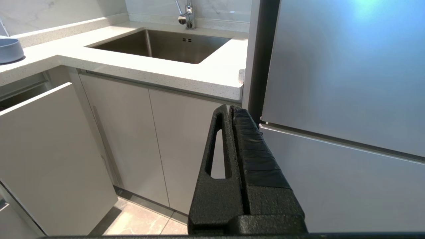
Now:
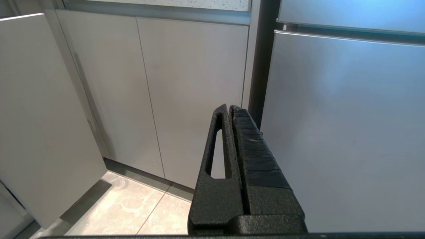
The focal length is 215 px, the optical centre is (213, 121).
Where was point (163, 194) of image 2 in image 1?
[168, 219]
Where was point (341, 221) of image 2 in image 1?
out of view
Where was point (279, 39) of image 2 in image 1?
[263, 130]
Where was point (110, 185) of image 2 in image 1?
[120, 211]
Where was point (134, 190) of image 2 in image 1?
[142, 215]
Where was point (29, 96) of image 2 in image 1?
[58, 150]
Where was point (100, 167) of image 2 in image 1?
[112, 197]
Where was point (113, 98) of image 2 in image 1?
[125, 142]
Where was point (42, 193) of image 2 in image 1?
[65, 226]
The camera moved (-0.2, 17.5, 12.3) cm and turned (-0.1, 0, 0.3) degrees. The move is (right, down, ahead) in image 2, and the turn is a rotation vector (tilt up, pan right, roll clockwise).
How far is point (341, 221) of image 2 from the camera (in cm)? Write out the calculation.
Same point in image 1: out of view, so can't triangulate
Estimated depth ≈ 56.1 cm
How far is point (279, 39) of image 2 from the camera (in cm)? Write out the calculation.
Same point in image 1: (263, 130)
Lens distortion: small
Corrected for the turn = (263, 130) rotated by (0.1, 0, -0.3) degrees = (263, 129)
Disparity in y = 129 - 39 = 90 px
Pixels from centre = 129 - 121 = 8 px
Depth = (focal length * move down - pixels from centre * move ahead) / disparity = (215 * 17.5 - 8 * 12.3) / 90 = (3762.5 - 98.4) / 90 = 3664.1 / 90 = 40.7 cm
